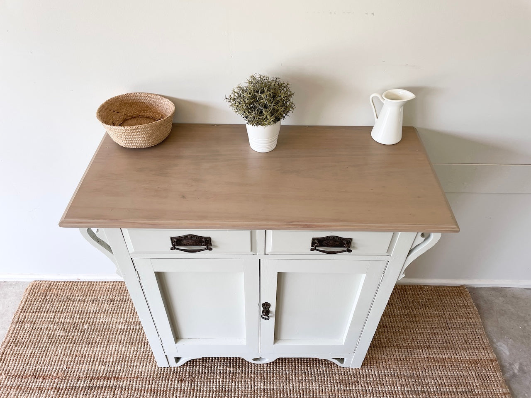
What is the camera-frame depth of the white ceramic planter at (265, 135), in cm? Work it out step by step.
Edges: (245, 126), (280, 126)
Real span across the view ≈ 10.3 cm
Apparent span = 280 - 245 = 35 px
Focal length ≈ 360 px
Distance from the camera = focal length * real span / apparent span = 360 * 10.3 / 35 = 105.9 cm
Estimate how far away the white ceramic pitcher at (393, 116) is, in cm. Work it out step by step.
Edges: (392, 89), (392, 144)
Real span across the view ≈ 17.2 cm
Apparent span = 144 - 89 = 55 px
Distance from the camera = focal length * real span / apparent span = 360 * 17.2 / 55 = 112.6 cm
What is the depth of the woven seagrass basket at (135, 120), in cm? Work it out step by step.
Edges: (96, 116), (173, 116)
Real span across the view ≈ 24.6 cm
Apparent span = 173 - 96 = 77 px
Distance from the camera = focal length * real span / apparent span = 360 * 24.6 / 77 = 115.0 cm
